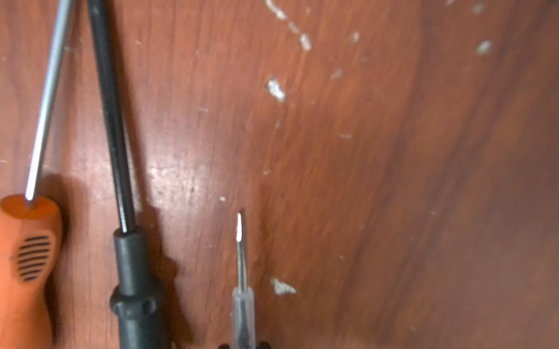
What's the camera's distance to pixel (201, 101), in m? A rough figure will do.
0.08 meters
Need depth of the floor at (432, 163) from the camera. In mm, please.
82 millimeters
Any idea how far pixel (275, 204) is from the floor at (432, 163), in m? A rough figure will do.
0.04 meters
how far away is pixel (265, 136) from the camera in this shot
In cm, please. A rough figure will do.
8 centimeters
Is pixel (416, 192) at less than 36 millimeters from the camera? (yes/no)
no
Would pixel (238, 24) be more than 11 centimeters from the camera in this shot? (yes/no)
no
